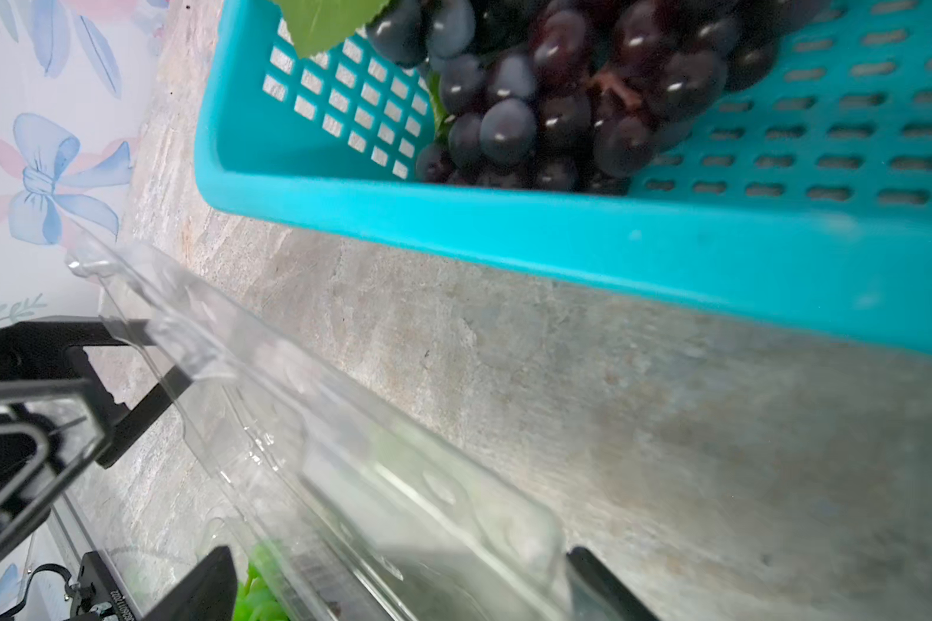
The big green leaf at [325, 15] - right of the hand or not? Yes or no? No
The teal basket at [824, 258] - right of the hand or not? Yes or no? Yes
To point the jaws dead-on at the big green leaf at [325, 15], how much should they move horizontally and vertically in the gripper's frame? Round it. Left: 3 cm, up: 12 cm
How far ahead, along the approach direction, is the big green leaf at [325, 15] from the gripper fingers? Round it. 9 cm
